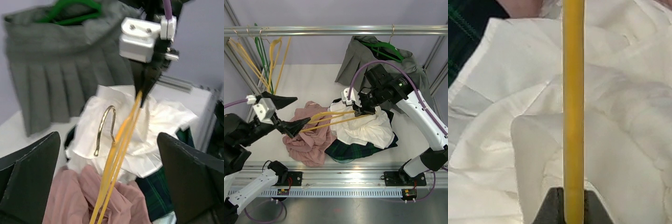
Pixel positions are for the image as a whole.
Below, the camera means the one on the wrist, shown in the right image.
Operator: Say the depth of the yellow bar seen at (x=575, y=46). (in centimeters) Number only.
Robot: 10.0
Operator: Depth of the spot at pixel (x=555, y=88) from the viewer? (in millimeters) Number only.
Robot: 246
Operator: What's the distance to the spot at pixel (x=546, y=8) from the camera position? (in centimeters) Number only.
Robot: 29.7
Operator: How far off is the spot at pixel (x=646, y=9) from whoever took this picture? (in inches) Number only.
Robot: 10.6
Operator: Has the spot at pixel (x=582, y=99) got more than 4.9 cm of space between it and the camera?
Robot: Yes.
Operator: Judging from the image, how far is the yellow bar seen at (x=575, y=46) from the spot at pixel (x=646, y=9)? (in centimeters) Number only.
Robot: 18.5
